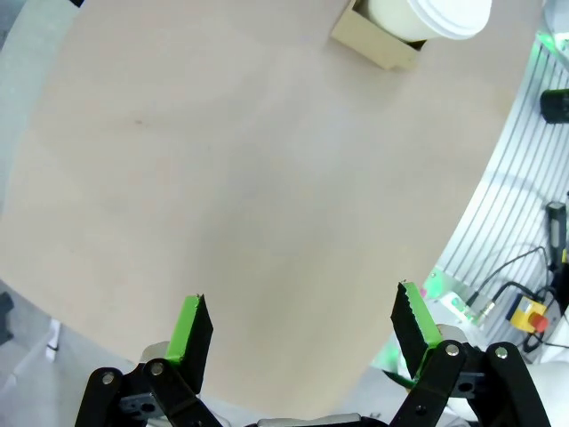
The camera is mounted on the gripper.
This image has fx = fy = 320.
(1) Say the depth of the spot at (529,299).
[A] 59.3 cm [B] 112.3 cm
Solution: A
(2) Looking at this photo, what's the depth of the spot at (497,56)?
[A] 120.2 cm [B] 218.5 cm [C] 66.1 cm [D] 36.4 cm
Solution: D
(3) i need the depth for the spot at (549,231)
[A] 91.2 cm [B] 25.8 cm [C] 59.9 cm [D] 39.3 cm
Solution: C
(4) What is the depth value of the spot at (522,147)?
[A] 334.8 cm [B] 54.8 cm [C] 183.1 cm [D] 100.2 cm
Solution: B
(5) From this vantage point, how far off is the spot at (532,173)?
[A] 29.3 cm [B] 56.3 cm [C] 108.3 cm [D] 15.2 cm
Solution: B
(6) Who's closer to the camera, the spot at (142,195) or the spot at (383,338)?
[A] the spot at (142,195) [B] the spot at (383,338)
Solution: A
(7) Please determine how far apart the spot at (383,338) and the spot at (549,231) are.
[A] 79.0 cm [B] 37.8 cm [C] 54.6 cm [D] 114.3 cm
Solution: C
